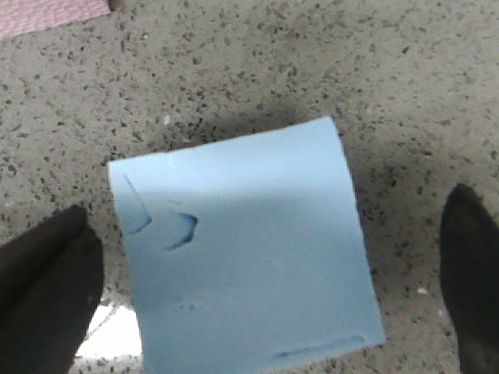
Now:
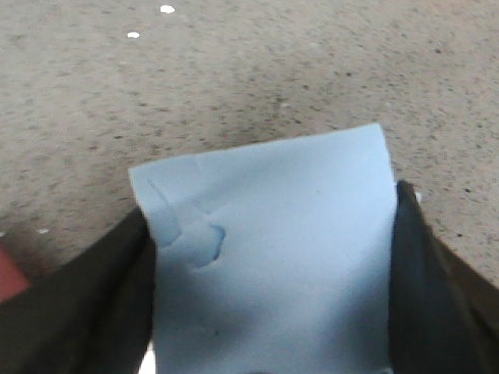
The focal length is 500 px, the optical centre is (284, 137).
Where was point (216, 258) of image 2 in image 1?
moved
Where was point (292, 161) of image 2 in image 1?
moved
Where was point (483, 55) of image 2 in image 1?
out of view
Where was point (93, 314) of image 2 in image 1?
on the gripper
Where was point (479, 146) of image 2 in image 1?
out of view
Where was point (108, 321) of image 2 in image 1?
on the gripper
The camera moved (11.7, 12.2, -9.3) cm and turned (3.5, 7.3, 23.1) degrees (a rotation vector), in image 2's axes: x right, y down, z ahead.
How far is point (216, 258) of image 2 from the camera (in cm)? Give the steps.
Same point in image 1: it moved, so can't triangulate
Depth ≈ 10.8 cm
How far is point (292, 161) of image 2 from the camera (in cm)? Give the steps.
Same point in image 1: it moved, so can't triangulate
Depth ≈ 11.2 cm
